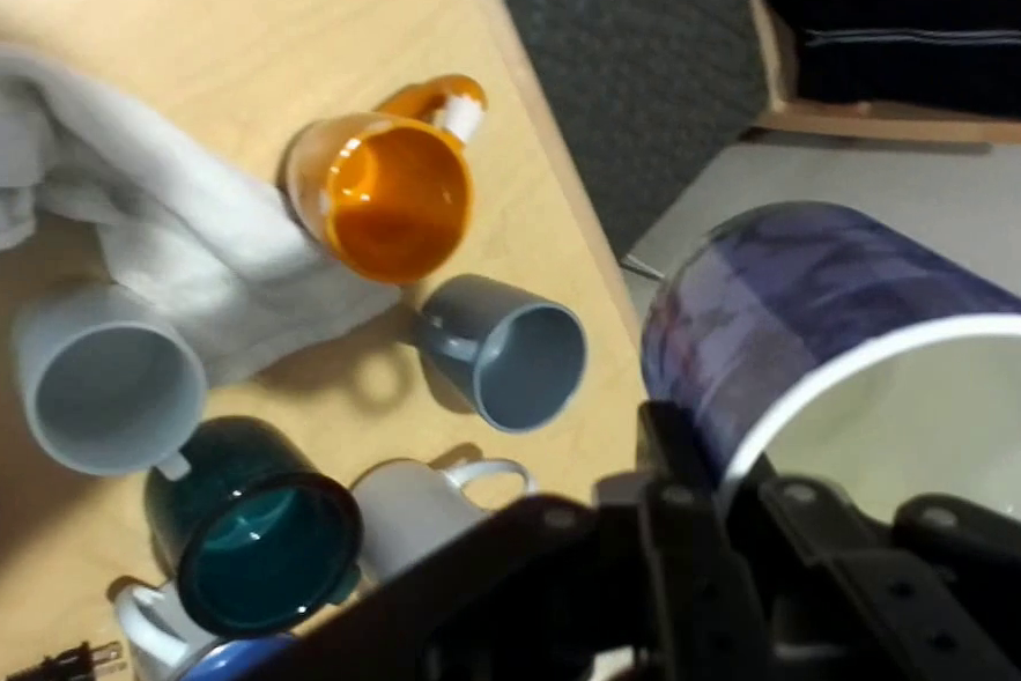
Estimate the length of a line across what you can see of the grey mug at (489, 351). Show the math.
True size ≈ 11.9 cm
Endpoints: (416, 323), (578, 386)
Size in the image = √((578 − 416)² + (386 − 323)²) = 174 px
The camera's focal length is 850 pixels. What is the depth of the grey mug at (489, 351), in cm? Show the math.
Depth = focal length × true size ÷ size in the image = 850 × 11.9 ÷ 174 = 58.1 cm
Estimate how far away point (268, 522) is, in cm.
57.1
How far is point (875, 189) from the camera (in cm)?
126.0
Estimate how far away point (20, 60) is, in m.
0.36
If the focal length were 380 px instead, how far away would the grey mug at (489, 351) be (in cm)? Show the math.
Depth = focal length × true size ÷ size in the image = 380 × 11.9 ÷ 174 = 26.0 cm
